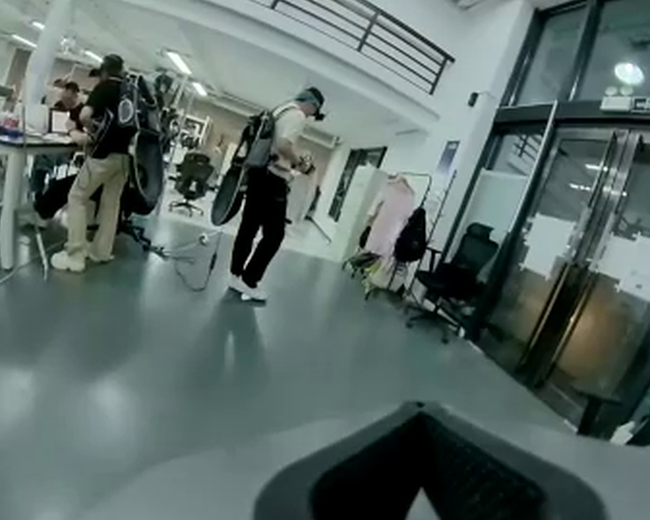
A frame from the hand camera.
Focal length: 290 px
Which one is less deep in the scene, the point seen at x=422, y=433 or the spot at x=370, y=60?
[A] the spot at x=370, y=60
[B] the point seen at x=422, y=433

B

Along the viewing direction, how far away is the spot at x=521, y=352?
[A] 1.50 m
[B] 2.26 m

B

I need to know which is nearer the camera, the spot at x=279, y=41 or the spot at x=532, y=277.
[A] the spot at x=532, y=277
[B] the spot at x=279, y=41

A

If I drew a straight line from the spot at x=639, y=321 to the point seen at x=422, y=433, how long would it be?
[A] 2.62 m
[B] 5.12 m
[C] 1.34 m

A

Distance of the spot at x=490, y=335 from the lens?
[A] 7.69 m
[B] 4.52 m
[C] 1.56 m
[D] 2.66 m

D

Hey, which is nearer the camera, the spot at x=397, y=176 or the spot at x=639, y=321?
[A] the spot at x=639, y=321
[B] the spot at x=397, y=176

A

